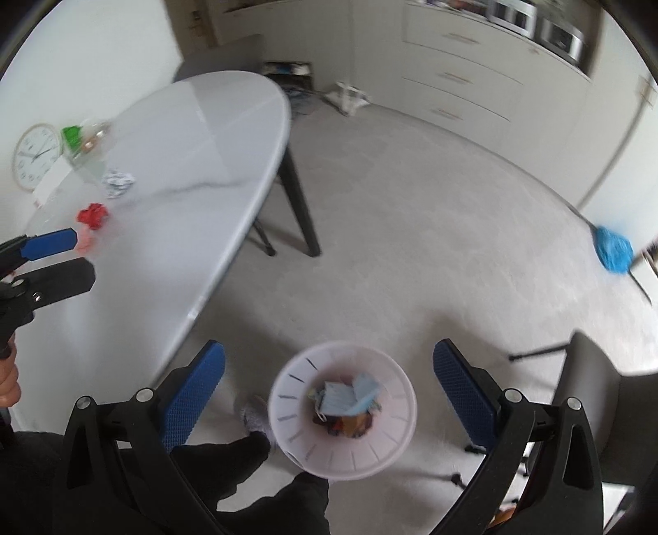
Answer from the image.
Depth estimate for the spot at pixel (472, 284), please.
1015 mm.
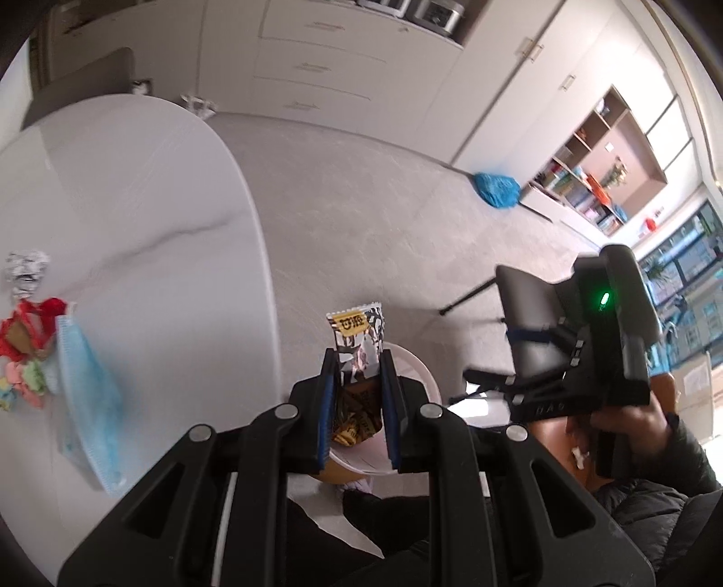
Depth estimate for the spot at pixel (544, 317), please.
865 mm.
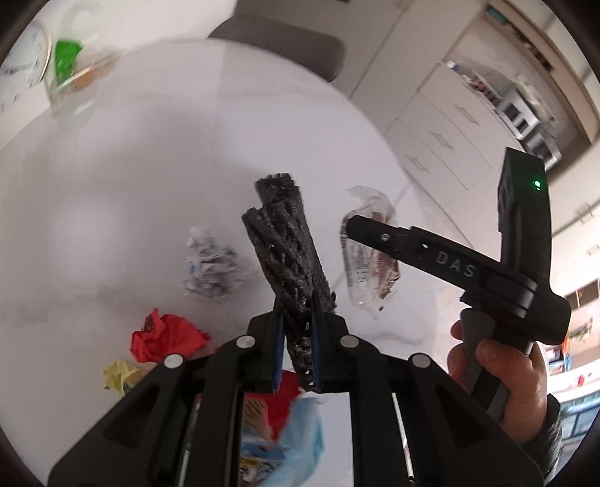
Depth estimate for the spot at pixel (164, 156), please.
244 mm.
